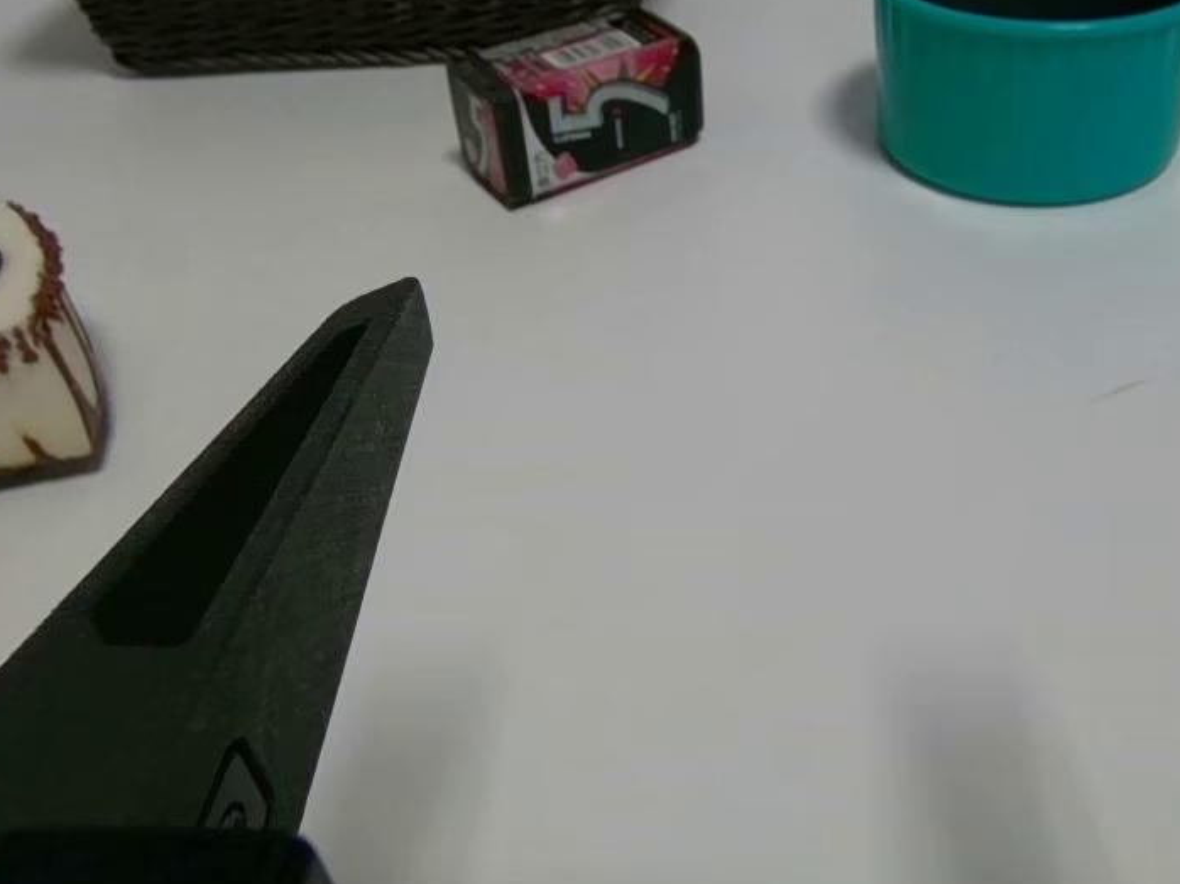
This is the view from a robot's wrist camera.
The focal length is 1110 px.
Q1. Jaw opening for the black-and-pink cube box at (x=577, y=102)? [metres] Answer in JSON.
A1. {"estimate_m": 0.050}

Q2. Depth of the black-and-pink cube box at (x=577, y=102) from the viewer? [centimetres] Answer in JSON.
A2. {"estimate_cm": 35.8}

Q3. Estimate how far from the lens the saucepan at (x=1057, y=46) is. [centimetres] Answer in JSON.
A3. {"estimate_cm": 32.6}

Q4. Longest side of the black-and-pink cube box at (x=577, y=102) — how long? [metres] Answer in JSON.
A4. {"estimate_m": 0.084}

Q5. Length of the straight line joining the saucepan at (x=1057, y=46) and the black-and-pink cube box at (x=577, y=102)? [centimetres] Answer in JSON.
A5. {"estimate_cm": 15.1}

